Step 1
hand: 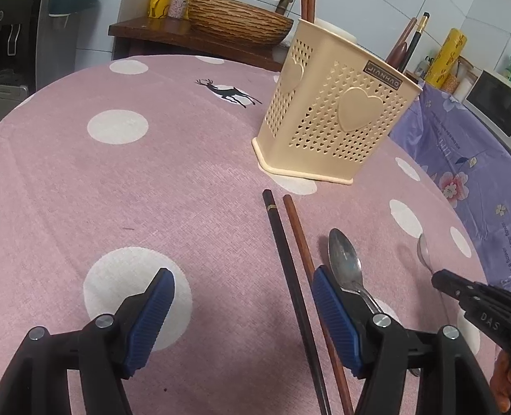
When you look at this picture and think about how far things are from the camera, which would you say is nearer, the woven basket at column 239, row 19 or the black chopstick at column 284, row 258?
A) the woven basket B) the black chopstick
B)
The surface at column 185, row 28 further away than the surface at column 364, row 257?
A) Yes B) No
A)
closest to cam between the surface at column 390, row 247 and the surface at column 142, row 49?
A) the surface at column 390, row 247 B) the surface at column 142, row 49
A)
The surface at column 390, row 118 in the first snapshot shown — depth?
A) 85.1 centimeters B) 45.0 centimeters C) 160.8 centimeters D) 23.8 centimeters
D)
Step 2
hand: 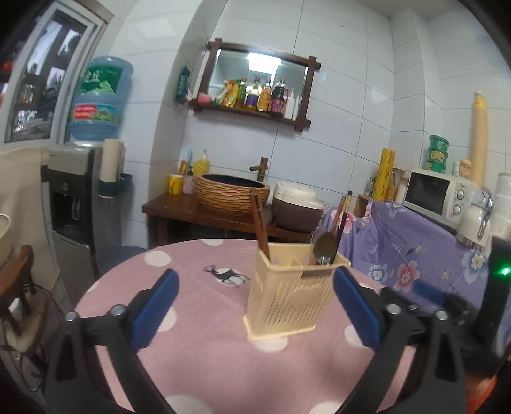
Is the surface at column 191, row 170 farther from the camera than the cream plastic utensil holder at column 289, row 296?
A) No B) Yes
B)
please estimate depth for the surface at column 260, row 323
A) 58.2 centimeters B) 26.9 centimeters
B)
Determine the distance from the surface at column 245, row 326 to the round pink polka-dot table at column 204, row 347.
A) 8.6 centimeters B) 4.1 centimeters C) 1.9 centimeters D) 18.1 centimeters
A)
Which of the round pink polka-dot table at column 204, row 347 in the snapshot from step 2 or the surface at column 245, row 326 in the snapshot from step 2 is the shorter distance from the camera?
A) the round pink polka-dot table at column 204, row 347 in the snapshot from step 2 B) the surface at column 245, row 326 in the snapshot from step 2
A)
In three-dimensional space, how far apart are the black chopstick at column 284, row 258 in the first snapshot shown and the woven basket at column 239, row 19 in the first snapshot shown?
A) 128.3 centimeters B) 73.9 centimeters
B)
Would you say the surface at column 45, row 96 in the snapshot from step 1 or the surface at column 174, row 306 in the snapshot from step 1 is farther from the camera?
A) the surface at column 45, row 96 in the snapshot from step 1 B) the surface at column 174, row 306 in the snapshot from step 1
A)
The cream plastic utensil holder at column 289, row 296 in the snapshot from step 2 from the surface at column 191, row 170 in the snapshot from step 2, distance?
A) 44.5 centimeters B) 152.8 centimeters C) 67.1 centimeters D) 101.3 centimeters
D)
